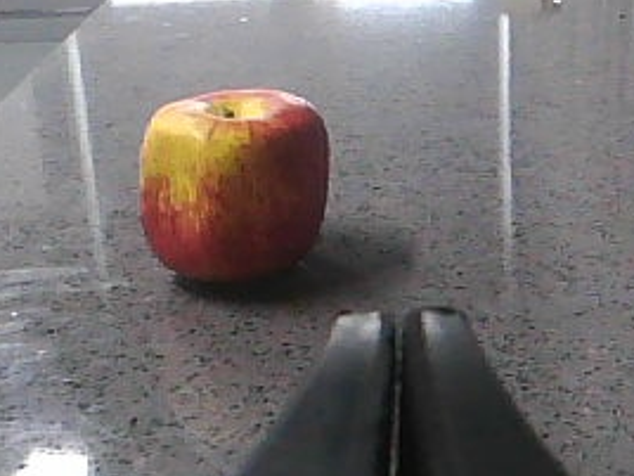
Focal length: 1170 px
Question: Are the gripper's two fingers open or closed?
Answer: The gripper's fingers are closed, or very nearly so.

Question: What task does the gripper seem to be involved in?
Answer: It seems to be approaching a piece of fruit to pick it up.

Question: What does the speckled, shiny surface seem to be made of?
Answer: Polished stone, such as granite

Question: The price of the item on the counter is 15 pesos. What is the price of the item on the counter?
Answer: The item on the counter is priced at 15 pesos.

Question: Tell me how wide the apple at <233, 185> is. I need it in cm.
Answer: The apple at <233, 185> measures 6.9 cm across.

